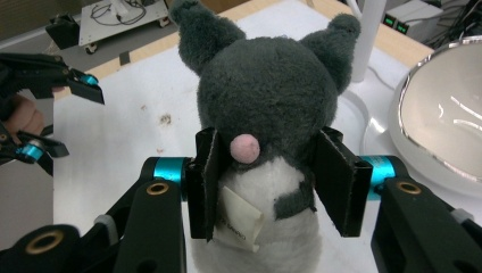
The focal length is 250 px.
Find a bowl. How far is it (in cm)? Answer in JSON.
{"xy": [449, 126], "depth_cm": 24.6}
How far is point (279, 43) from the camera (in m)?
0.09
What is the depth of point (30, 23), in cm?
202.2
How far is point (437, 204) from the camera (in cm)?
6.1
